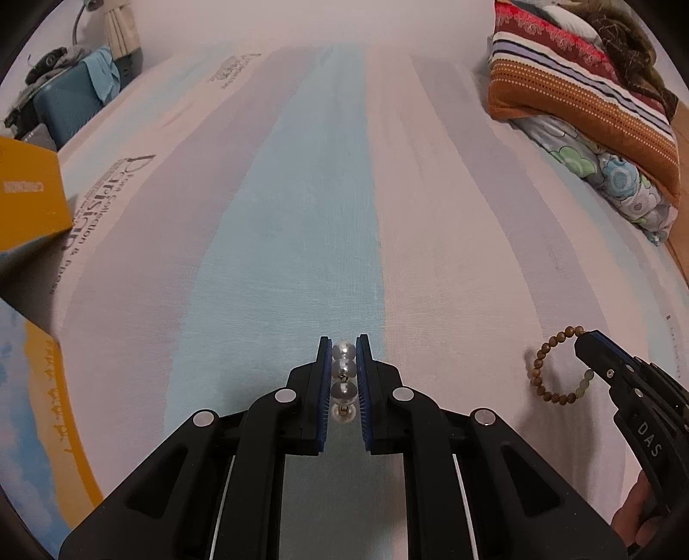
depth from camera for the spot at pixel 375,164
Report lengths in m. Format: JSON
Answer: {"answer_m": 0.296}
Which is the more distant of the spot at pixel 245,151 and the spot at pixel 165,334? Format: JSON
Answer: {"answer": "spot at pixel 245,151"}
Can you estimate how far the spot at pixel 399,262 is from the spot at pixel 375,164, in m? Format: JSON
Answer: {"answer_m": 0.151}
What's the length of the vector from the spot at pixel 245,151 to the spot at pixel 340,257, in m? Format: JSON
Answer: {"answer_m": 0.210}
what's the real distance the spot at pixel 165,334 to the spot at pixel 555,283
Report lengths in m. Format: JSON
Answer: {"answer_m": 0.369}
